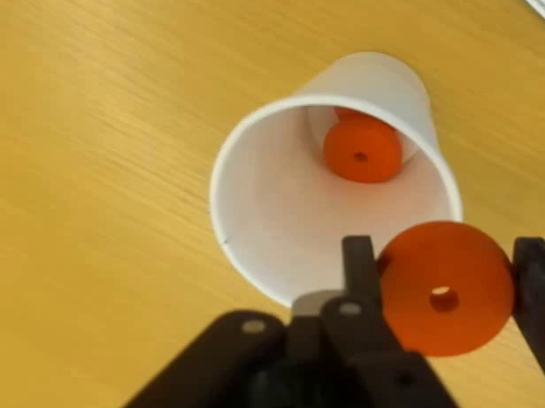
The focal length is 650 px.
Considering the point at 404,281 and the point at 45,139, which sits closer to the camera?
the point at 404,281

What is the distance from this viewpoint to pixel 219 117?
13.25 inches

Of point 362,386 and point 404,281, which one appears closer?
point 362,386

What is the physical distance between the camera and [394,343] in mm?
112

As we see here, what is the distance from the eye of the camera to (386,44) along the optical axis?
29.7cm

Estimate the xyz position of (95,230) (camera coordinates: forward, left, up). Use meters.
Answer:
(0.392, 0.103, -0.015)

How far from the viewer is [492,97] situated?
0.295 metres

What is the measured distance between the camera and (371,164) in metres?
0.307

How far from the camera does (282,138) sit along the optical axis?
0.926 ft

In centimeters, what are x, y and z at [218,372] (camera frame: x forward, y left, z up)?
(10.7, 0.8, -2.7)

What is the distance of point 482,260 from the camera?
159mm

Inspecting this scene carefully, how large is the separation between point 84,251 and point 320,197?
17.2 centimetres

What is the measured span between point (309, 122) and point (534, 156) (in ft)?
0.362

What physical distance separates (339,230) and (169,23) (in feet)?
0.432

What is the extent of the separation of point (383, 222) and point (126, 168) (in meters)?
0.157

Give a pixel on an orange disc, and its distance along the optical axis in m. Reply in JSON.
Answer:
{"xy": [445, 252], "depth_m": 0.160}

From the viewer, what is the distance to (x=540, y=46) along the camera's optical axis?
0.915ft

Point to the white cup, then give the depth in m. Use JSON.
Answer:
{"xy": [277, 208], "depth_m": 0.271}

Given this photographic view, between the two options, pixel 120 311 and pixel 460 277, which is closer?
pixel 460 277
